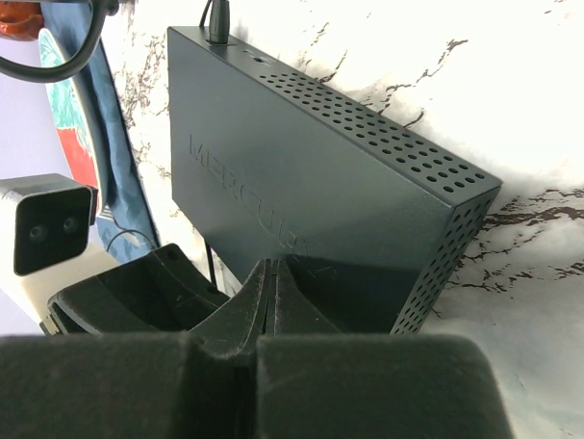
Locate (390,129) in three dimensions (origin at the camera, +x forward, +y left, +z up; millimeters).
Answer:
(114, -30, 27)

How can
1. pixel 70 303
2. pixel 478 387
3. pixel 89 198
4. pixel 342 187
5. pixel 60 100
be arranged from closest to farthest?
pixel 478 387 → pixel 342 187 → pixel 70 303 → pixel 89 198 → pixel 60 100

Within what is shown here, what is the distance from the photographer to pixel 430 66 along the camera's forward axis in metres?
0.107

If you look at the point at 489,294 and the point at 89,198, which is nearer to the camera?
the point at 489,294

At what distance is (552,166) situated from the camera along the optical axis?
0.295 feet

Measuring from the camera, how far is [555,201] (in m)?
0.091

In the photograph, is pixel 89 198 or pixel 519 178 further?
pixel 89 198

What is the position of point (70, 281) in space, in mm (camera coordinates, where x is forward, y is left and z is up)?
(201, 120, -33)

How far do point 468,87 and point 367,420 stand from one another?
0.318 feet

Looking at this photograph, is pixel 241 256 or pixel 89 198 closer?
pixel 241 256

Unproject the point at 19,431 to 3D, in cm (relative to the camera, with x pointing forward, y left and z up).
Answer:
(2.9, 2.1, -1.7)

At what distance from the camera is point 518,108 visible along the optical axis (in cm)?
9.2

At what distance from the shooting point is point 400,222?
0.321 feet

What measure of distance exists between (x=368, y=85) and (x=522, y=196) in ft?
0.194

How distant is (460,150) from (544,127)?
0.071 feet

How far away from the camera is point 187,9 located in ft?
0.679

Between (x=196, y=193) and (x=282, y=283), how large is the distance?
10.0 cm

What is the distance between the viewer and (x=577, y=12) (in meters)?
0.079

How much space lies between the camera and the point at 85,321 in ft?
0.514

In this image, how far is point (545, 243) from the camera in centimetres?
9.6

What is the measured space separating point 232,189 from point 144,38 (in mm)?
172

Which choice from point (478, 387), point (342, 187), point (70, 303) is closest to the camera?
point (478, 387)

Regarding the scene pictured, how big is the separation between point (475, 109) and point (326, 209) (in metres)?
0.050
